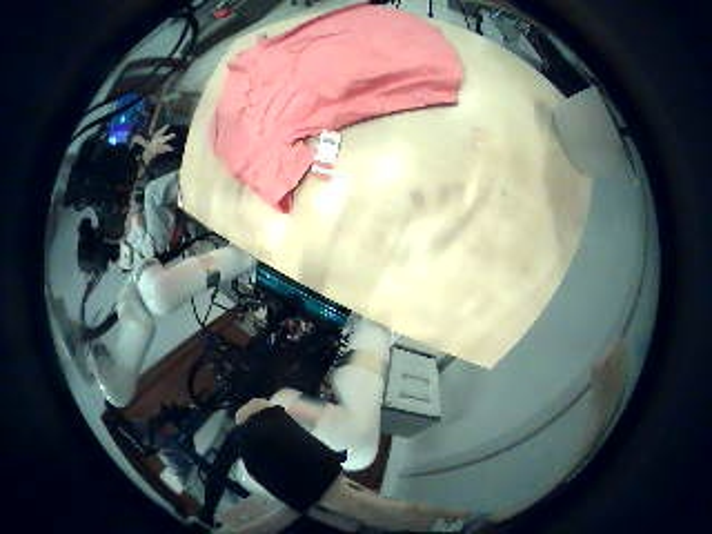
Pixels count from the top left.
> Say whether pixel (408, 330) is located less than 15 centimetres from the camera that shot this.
No
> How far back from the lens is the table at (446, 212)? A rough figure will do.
26 centimetres
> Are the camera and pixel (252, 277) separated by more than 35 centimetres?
Yes
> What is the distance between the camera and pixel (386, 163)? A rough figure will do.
26 centimetres
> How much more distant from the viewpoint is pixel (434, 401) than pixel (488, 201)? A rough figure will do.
56 centimetres
